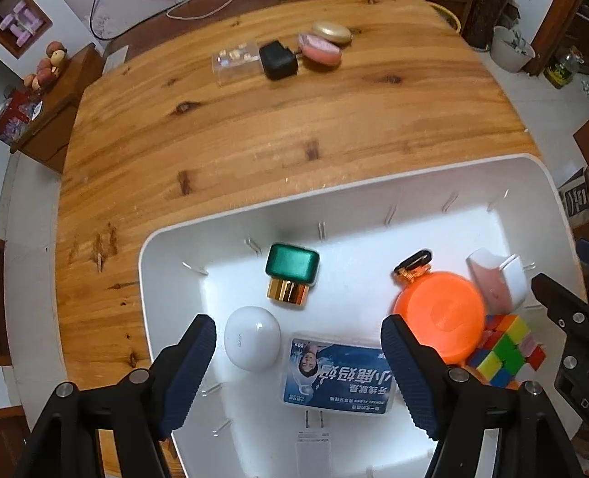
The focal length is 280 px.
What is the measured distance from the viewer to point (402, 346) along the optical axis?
0.09 m

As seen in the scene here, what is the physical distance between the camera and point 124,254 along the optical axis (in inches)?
10.46

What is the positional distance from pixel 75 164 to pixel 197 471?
420 mm

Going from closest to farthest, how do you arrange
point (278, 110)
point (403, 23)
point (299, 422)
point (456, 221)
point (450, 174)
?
point (450, 174) → point (299, 422) → point (456, 221) → point (278, 110) → point (403, 23)

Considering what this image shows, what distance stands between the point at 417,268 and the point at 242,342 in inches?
5.94

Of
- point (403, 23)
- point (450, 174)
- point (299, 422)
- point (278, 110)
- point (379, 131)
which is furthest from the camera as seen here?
point (403, 23)

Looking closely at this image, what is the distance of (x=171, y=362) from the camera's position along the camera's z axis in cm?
7.8

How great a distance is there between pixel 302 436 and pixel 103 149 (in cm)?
41.0

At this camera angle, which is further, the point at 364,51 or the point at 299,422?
the point at 364,51

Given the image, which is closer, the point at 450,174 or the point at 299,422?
the point at 450,174

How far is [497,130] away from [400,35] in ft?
0.62

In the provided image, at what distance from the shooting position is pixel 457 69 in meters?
0.28

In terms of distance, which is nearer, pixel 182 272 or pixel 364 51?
pixel 182 272

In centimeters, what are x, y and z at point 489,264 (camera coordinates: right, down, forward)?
(15.7, 2.0, 18.6)

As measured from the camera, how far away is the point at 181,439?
0.14m

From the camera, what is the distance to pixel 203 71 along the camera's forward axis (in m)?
0.32

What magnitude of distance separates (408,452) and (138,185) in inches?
15.60

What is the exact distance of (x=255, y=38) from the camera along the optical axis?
0.32 meters

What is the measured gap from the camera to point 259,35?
0.33 m

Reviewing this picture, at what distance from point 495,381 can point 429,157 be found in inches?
8.38

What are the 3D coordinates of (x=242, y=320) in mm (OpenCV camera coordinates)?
(-41, 64, 212)

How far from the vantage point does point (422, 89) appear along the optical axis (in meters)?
0.27

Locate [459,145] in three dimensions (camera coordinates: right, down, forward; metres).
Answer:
(0.174, -0.100, 0.249)
